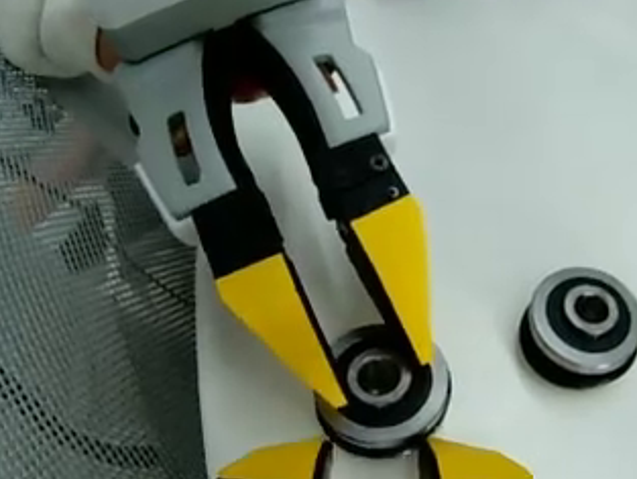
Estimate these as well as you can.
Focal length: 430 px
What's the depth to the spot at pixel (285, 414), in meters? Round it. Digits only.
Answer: 0.14
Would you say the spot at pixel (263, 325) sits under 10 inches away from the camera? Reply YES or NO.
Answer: YES
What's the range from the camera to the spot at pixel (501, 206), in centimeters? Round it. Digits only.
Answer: 19
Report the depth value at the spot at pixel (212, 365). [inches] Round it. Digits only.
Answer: 6
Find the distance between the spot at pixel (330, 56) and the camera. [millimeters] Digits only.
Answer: 134
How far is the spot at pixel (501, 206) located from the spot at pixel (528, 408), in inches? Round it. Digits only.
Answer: 4
